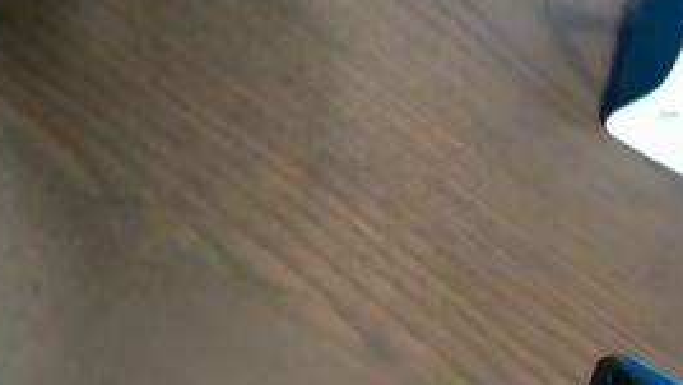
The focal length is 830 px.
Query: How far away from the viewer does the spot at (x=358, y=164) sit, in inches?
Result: Its depth is about 18.7 inches.
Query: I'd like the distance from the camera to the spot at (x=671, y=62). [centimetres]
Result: It's 52.0 centimetres away.
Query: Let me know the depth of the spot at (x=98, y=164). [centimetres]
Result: Around 40.1 centimetres.
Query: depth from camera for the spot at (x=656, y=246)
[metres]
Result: Looks like 0.570 metres.
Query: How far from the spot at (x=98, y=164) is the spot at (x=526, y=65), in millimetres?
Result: approx 283 millimetres
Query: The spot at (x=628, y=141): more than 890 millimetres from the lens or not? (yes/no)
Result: no
